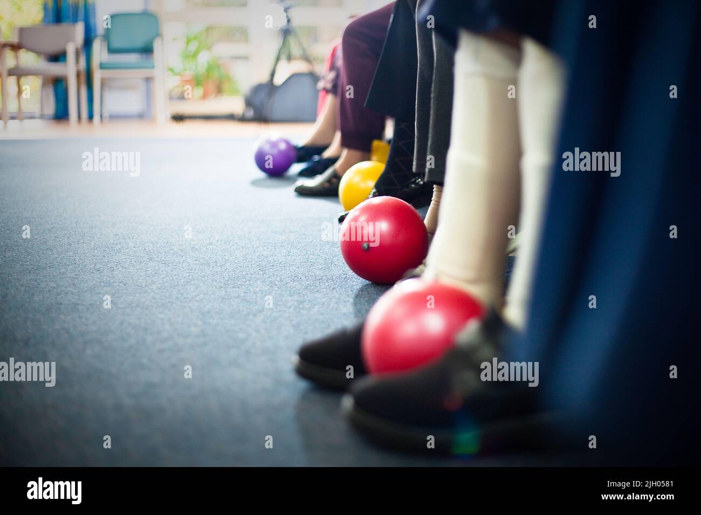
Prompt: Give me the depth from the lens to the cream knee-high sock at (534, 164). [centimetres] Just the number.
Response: 124

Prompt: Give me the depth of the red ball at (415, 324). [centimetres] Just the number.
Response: 128

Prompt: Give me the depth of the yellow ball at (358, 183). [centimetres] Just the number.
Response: 264

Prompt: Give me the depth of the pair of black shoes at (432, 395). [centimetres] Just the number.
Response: 122

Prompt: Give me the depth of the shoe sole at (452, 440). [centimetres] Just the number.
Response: 122

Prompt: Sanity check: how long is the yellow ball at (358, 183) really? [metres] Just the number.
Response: 0.15

